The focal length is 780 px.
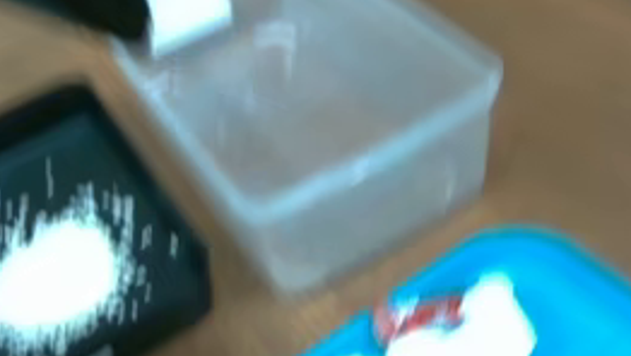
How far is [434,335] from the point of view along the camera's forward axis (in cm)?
43.0

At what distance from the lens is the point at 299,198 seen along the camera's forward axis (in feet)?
1.398

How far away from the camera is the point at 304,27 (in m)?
0.701

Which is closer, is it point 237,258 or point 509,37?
point 237,258

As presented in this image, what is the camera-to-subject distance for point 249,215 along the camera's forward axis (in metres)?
0.428

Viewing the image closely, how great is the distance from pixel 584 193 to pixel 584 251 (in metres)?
0.050

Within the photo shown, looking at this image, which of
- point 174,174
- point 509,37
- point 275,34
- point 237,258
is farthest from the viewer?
point 275,34

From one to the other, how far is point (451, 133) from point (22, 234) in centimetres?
32.4

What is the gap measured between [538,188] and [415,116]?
4.25 inches

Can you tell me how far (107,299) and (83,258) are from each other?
4.6 centimetres

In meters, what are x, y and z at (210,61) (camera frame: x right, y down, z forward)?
(-0.096, -0.107, 0.706)

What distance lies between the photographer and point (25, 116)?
637 millimetres

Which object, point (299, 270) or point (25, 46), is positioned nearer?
point (299, 270)

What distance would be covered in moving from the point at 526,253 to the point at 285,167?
7.51 inches

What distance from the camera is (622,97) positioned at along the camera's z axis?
0.586 m

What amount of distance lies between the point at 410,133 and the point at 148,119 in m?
0.290

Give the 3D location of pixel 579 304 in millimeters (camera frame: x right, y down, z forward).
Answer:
(152, 73, 462)

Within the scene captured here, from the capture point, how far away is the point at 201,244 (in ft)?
1.671

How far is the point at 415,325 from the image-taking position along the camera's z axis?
44.4 centimetres

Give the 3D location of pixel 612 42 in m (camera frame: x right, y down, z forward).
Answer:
(0.239, -0.110, 0.635)

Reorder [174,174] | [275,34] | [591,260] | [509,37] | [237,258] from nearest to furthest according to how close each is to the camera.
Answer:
[591,260] → [237,258] → [174,174] → [509,37] → [275,34]

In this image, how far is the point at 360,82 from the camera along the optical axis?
0.642 metres

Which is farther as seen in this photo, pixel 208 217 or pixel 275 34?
pixel 275 34
